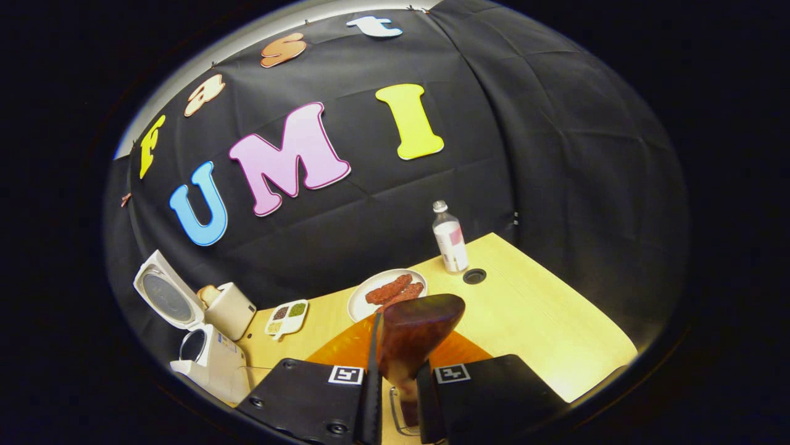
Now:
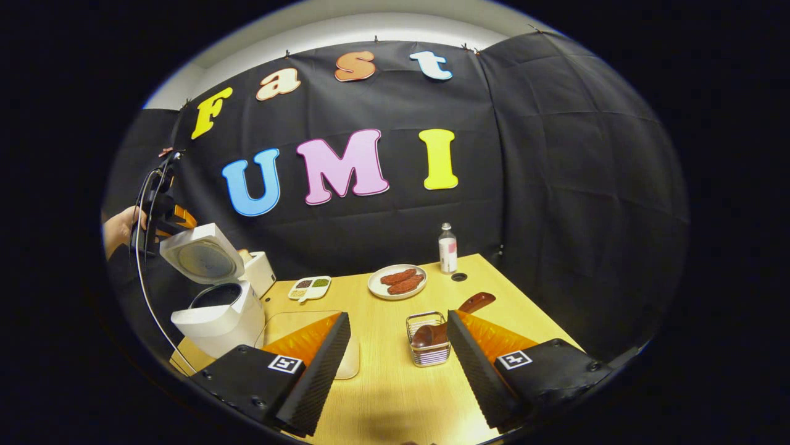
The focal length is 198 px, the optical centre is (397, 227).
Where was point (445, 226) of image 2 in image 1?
[439, 206]
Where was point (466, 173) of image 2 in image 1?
[452, 130]
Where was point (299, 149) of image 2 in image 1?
[231, 154]
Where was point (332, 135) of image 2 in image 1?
[265, 124]
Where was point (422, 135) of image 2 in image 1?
[380, 94]
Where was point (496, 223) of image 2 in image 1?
[505, 189]
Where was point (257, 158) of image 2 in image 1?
[194, 178]
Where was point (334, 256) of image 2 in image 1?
[310, 271]
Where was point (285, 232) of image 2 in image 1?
[248, 255]
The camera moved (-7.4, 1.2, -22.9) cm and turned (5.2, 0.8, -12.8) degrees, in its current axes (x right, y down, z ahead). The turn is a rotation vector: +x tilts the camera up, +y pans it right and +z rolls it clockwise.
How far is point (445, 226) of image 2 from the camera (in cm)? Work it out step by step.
In image 1: (439, 206)
Lens distortion: small
Corrected for the turn = (439, 206) rotated by (-5.2, -0.8, 12.8) degrees = (438, 233)
Parallax in x = 438 - 445 = -7 px, too small to triangulate
Depth ≈ 65.0 cm
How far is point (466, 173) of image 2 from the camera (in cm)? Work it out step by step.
In image 1: (452, 130)
Lens distortion: too large to triangulate
Depth ≈ 85.4 cm
